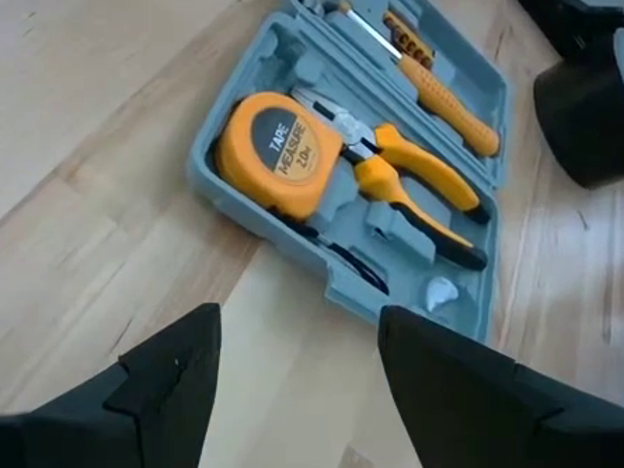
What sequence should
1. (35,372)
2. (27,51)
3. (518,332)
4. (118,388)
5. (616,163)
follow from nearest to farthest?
(118,388), (35,372), (27,51), (518,332), (616,163)

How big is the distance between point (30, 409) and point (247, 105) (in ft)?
0.52

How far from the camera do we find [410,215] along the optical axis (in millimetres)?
270

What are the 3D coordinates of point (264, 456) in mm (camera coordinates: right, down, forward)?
(-22, 99, 198)

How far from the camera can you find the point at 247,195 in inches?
8.31

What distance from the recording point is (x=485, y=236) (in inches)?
12.53

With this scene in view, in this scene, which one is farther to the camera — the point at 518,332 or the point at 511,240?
the point at 511,240

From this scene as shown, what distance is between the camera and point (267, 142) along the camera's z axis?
8.55 inches

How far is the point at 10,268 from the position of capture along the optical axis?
0.16m

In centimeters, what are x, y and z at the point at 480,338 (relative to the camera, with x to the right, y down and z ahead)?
(10.2, 6.4, 28.8)

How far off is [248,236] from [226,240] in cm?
1.3

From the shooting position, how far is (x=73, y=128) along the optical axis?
18.9cm

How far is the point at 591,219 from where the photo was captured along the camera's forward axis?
48.5cm

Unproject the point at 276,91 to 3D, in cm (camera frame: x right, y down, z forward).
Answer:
(-2.0, -7.9, 25.5)

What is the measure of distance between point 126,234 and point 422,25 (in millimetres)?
295

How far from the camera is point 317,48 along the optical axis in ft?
0.88

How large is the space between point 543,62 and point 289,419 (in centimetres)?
49.8

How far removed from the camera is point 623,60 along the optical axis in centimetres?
44.2

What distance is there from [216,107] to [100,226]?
0.249 ft

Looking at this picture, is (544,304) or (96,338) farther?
(544,304)

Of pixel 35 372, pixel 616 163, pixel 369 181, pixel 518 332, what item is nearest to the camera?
pixel 35 372

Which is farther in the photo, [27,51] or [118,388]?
[27,51]

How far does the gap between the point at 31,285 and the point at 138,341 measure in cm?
4.6
